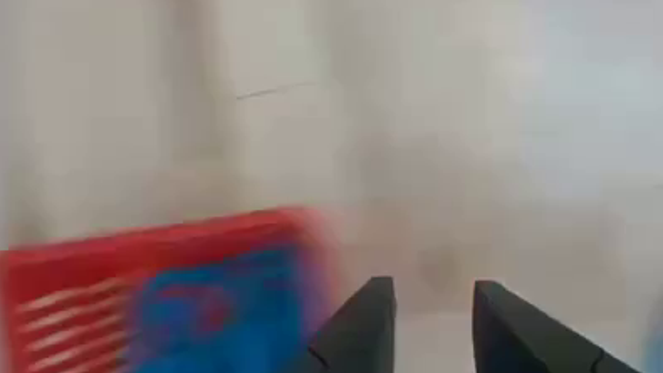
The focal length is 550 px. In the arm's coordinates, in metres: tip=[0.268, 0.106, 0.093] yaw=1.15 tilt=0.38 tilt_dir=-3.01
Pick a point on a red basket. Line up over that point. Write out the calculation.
Red basket: at (69, 281)
Where the gripper would land: (470, 247)
Offset right in the picture ~ -0.138 m
Offset up in the picture ~ -0.012 m
Picture right, in the arm's axes = (cos(yaw), sin(yaw)) = (cos(1.15), sin(1.15)) = (0.408, 0.913)
Picture up, in the arm's axes = (-sin(yaw), cos(yaw)) = (-0.913, 0.408)
Move = offset right * picture right + offset up * picture up = -0.138 * (0.408, 0.913) + (-0.012) * (-0.913, 0.408) = (-0.045, -0.131) m
Target = tip + move = (0.268, 0.106) + (-0.045, -0.131) = (0.223, -0.025) m
Distance to move = sqrt((-0.045)**2 + (-0.131)**2) = 0.139 m
Lined up before moving (within 0.02 m)? 0.139 >= 0.02, so no
